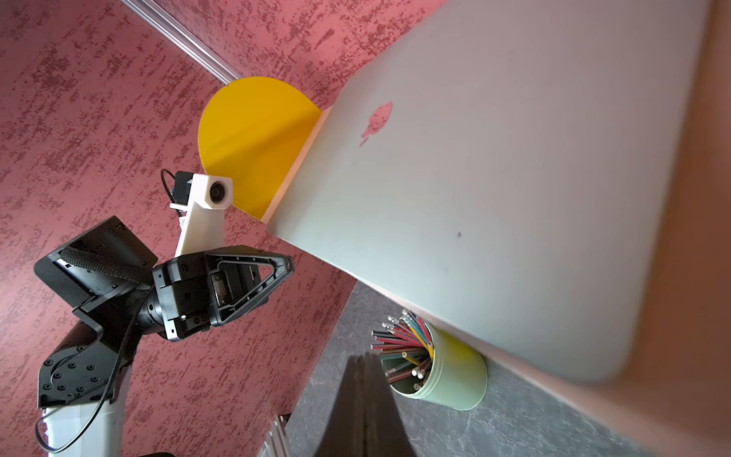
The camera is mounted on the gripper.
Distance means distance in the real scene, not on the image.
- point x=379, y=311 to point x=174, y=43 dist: 0.776 metres
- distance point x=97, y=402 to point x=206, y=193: 0.236 metres
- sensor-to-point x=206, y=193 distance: 0.250 metres
